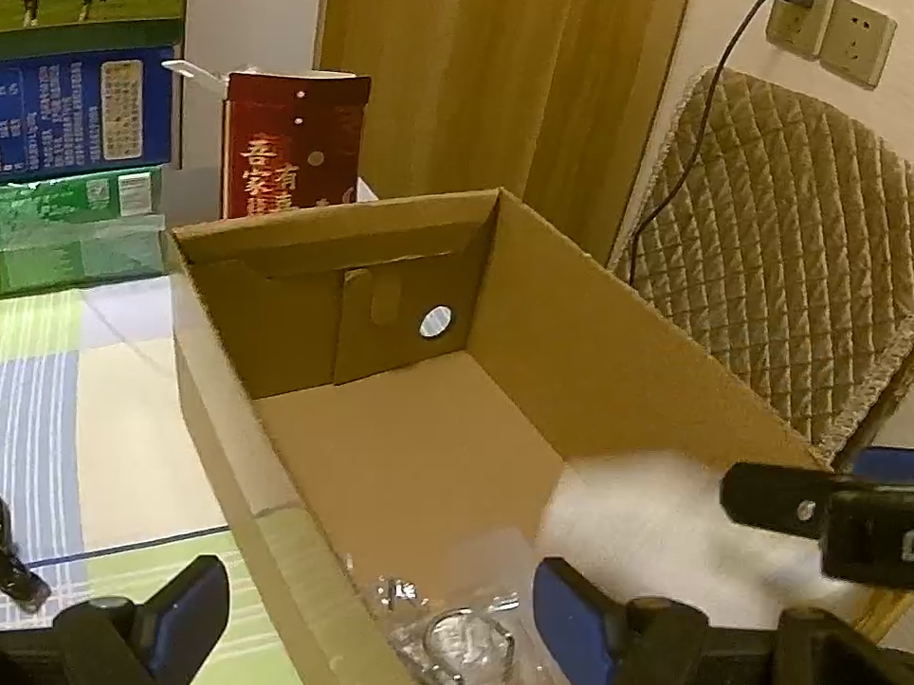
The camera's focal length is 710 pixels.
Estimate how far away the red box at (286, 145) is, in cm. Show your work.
Actual span ≈ 9.9 cm
Edge pixels: (223, 145), (360, 146)
Span in the image = √((360 - 223)² + (146 - 145)²) = 137 px
Depth = focal length · actual span / span in the image = 710 · 9.9 / 137 = 51.3 cm
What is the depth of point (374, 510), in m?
0.39
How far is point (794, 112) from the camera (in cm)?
64.5
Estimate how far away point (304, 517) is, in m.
0.22
